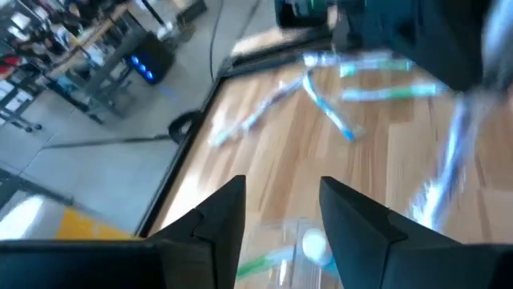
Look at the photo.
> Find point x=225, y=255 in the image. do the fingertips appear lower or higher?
In the image, the fingertips appear higher than point x=225, y=255.
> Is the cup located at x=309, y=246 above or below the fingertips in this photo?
In the photo, the cup located at x=309, y=246 is below the fingertips.
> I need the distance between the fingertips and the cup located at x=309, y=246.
My estimate: 6.0 inches.
